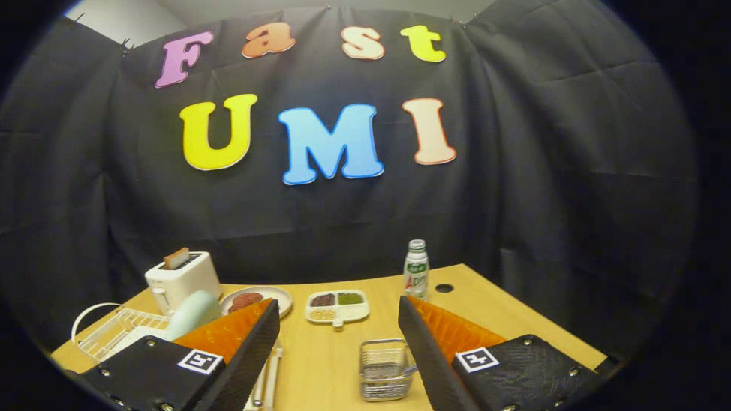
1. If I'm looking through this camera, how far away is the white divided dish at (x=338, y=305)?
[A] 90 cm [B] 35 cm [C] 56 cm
C
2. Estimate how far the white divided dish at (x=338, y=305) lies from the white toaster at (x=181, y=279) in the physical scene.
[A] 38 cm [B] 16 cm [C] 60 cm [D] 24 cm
A
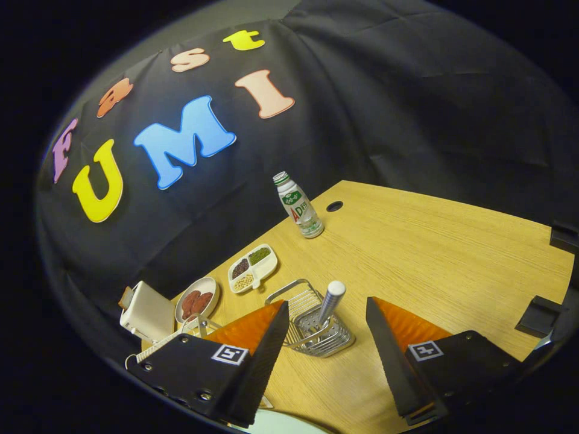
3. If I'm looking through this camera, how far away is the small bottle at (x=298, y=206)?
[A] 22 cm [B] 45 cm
B
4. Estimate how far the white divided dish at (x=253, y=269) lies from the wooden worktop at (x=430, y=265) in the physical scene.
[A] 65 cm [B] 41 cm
B
